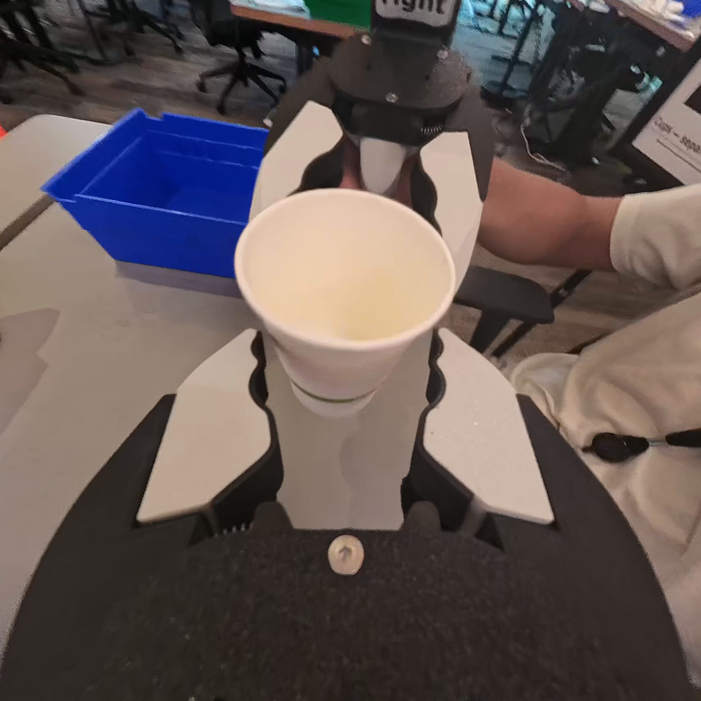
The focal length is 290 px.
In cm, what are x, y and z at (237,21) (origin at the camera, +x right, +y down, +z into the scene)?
(-69.2, -202.0, 180.7)

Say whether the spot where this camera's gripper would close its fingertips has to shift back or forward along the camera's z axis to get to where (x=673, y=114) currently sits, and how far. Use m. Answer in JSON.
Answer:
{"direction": "forward", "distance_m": 0.316}

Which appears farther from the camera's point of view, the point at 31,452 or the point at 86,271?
the point at 86,271

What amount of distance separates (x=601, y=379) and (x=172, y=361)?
1.706ft

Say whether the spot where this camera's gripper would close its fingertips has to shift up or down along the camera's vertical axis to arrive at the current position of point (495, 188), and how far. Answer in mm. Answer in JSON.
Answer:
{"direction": "up", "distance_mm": 179}

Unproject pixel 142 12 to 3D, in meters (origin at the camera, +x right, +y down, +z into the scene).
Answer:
(-1.864, -3.027, 2.632)

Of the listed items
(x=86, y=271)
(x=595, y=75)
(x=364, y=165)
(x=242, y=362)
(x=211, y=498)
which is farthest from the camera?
(x=595, y=75)

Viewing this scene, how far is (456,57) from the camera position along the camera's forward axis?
15.7 centimetres

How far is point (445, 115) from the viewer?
0.153m

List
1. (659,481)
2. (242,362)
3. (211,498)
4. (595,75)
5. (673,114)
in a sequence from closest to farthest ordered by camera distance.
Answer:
(211,498) → (242,362) → (659,481) → (673,114) → (595,75)

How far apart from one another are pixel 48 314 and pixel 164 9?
4.639 meters

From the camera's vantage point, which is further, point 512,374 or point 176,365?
point 512,374

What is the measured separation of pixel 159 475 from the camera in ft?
0.215

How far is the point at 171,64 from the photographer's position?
2.493m

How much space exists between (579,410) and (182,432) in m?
0.452

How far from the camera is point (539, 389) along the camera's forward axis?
0.424m

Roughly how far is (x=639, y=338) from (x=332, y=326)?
0.406m

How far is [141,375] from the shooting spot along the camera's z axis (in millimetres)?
318

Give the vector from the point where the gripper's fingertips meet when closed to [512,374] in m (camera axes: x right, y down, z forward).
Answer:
(0.261, 0.048, 0.328)

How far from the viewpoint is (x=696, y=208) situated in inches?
12.07

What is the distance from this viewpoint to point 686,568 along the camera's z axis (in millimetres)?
260

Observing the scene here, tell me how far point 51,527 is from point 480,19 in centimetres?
728.2

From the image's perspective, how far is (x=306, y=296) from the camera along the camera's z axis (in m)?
0.150

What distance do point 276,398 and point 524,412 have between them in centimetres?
27.5

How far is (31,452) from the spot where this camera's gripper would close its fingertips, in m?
0.333

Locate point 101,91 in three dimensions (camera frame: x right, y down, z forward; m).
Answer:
(-1.787, -1.858, 2.109)
